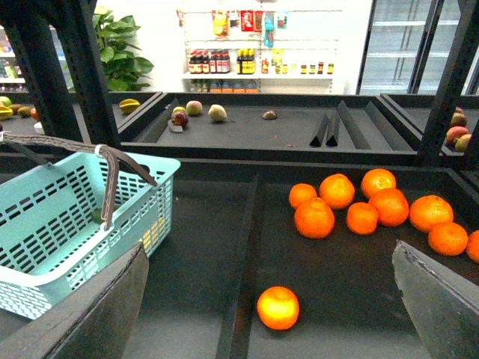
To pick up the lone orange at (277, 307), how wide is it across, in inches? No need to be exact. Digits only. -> 3
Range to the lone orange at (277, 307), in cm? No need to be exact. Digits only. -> 51
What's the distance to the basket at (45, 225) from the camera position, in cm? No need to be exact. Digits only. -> 65
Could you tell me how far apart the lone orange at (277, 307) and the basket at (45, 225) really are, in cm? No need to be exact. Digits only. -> 53
